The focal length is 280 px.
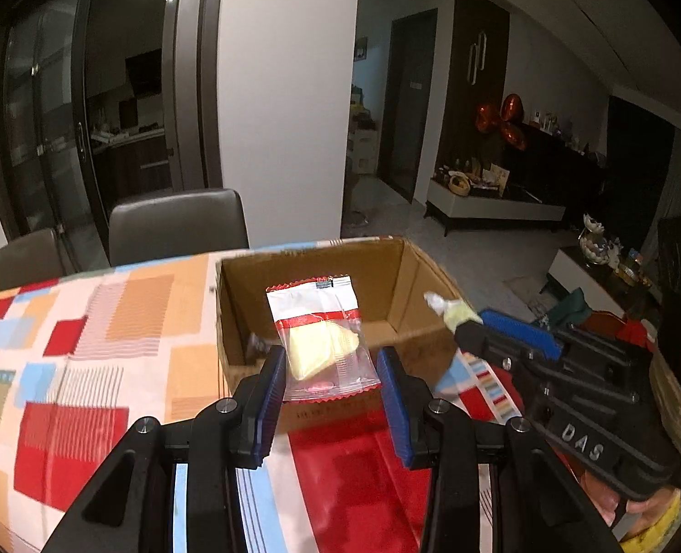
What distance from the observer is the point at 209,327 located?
0.41 meters

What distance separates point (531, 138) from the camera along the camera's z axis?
7.110ft

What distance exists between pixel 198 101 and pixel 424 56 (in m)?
2.29

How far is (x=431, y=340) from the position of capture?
24.1 centimetres

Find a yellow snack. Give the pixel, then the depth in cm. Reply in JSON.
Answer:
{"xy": [322, 337], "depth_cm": 12.5}

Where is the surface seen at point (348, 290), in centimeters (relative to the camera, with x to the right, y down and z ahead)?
(0.4, 0.7, 14.1)

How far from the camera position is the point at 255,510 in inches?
8.14

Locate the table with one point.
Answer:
(84, 360)

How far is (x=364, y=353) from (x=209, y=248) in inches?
23.24

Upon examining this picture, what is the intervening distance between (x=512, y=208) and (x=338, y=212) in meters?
1.94

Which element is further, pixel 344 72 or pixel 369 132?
pixel 369 132

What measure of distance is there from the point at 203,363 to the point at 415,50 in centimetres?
324.2

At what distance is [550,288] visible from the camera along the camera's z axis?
1.75 meters

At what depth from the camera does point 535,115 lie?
2.08 meters

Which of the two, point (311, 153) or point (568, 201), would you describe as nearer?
point (311, 153)

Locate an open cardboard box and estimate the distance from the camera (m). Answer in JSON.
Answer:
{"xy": [244, 310], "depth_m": 0.337}

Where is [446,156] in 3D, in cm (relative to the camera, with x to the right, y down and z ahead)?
(96.8, -108.9, 226.2)

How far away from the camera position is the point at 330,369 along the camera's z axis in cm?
11.9

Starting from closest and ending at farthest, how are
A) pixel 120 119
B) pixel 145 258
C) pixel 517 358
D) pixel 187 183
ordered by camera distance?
1. pixel 517 358
2. pixel 145 258
3. pixel 187 183
4. pixel 120 119

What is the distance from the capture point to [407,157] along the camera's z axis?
285.9cm
